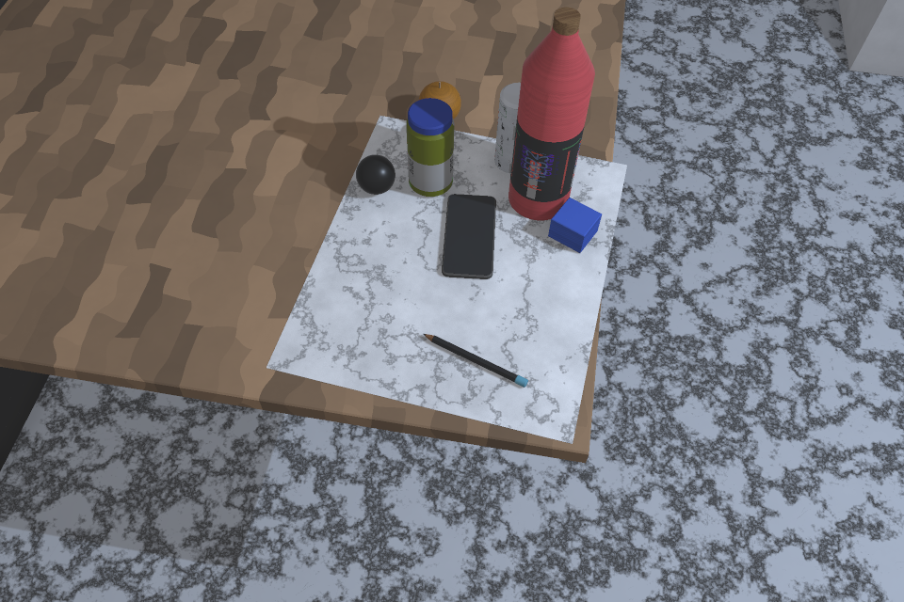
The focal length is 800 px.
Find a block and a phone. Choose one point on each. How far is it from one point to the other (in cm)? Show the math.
Block: pixel (574, 225), depth ~ 108.9 cm
Phone: pixel (469, 237), depth ~ 111.4 cm
Difference in the image plane ~ 14.3 cm
Depth difference = 111.4 - 108.9 = 2.5 cm
Straight-line distance = sqrt(difference in the image plane**2 + depth difference**2) = sqrt(14.3**2 + 2.5**2) = 14.5 cm
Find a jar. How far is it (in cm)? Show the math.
Location: (430, 147)
Opposite edges: (429, 98), (429, 196)
Apparent size = 196 - 98 = 98 px
True size ~ 14.1 cm
Depth = focal length * true size / apparent size = 800 * 14.1 / 98 = 115.1 cm
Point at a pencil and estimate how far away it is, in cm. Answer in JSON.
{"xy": [477, 360], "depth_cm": 100.3}
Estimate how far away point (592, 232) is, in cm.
111.2
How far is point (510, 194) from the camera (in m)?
1.145
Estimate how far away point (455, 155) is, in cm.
121.1
